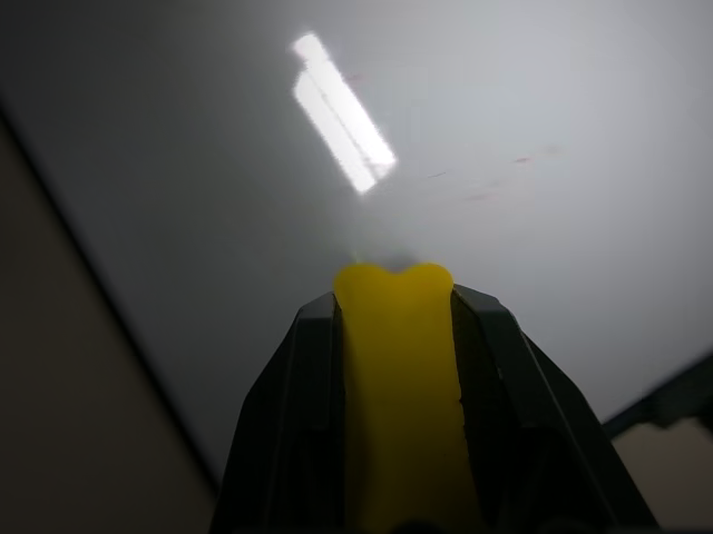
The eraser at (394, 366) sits 86 mm from the camera.
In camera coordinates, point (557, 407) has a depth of 64 mm.
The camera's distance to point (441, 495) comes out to 77 mm.
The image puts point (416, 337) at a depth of 87 mm.
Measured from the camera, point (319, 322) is 83 mm away.
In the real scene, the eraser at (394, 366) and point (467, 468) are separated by 22 mm, point to point.
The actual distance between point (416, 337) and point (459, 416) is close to 17 mm.
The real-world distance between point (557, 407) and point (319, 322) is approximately 42 mm.
